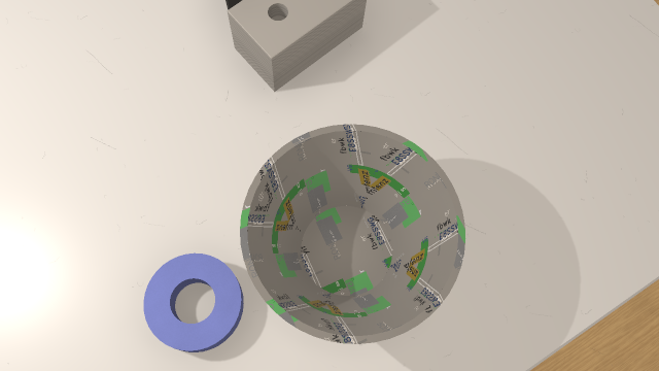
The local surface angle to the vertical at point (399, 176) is 27 degrees.
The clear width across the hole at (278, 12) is 16 millimeters.
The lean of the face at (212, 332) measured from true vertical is 90 degrees.
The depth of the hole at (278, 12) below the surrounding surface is 17 millimeters.
